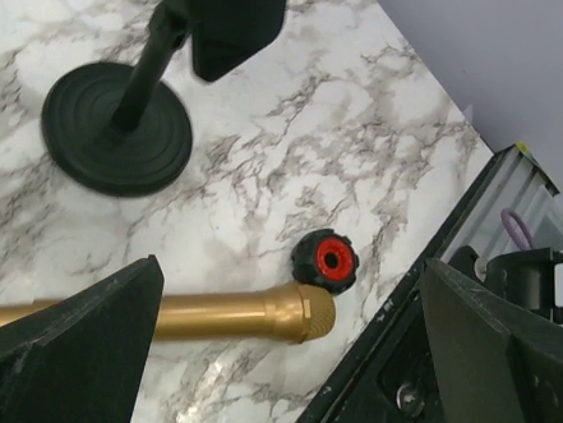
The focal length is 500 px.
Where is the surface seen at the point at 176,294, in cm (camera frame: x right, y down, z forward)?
(-7.4, 5.9, 36.0)

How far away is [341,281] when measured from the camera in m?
0.422

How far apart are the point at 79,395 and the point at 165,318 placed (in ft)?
0.820

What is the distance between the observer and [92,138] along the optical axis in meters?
0.375

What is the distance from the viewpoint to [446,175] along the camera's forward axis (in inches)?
22.60

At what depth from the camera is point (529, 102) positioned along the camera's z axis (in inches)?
24.27

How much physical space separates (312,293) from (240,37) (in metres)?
0.205

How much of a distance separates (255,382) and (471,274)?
27.7 centimetres

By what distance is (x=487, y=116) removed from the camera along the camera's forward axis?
66.3 cm

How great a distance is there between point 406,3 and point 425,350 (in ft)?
1.432

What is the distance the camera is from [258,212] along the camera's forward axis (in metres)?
0.439

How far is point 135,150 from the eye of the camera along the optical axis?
38.8cm

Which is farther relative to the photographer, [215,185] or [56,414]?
[215,185]

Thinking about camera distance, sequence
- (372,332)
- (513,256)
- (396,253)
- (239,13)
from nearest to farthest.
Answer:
(239,13) < (513,256) < (372,332) < (396,253)

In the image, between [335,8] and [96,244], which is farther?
[335,8]

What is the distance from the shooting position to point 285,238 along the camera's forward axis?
1.456ft

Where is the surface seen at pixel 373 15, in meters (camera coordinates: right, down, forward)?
(0.113, -0.239, 0.603)

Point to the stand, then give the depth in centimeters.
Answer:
(116,133), 38.4 centimeters
